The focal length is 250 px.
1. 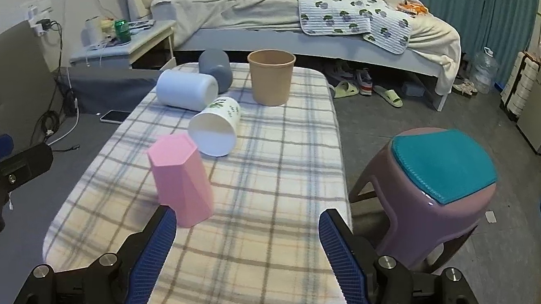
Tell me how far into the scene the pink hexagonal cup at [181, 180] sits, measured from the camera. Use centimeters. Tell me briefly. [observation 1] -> Its depth is about 24.0 centimetres.
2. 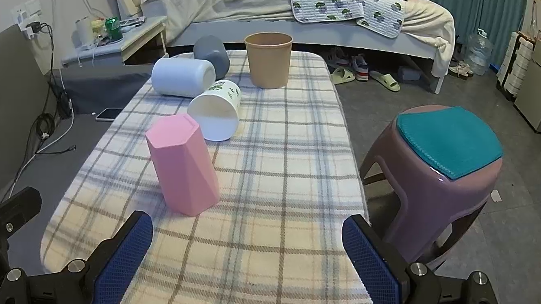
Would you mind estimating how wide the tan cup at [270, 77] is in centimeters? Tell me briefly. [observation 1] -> 7.5 centimetres
